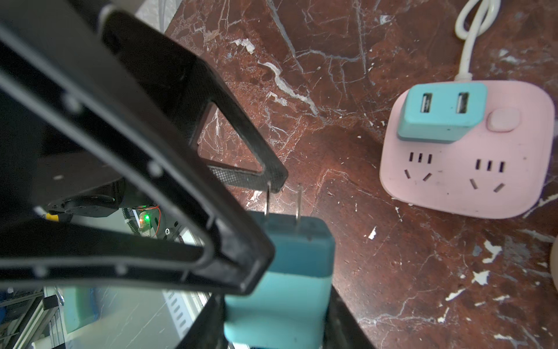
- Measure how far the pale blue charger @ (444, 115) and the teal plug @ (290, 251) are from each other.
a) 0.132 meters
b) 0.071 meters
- a
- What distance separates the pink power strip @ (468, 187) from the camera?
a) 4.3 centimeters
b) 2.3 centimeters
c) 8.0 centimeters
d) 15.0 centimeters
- d
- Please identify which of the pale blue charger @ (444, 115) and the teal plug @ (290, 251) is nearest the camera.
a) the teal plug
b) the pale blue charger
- a
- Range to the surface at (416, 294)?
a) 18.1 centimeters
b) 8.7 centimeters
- a
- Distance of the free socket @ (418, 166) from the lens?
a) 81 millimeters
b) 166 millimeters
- b
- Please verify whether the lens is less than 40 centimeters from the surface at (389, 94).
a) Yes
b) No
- a
